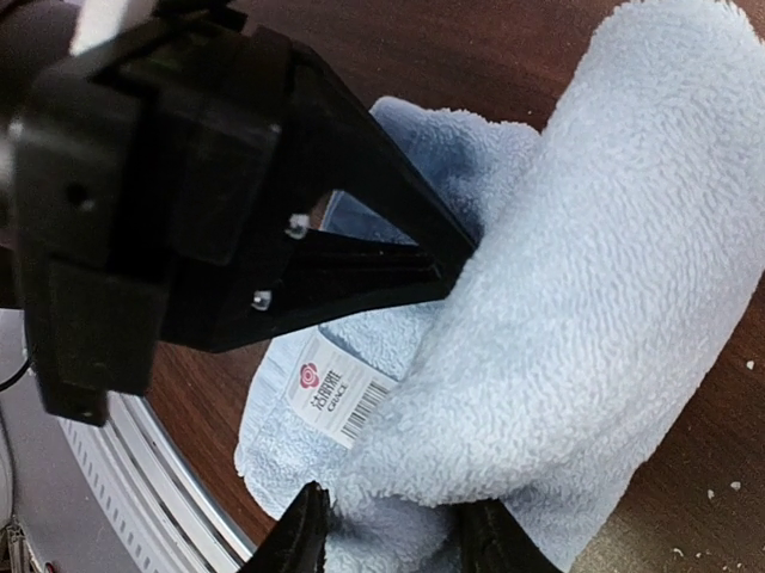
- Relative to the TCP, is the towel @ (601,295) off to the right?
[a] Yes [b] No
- a
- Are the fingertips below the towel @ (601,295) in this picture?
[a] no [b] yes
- b
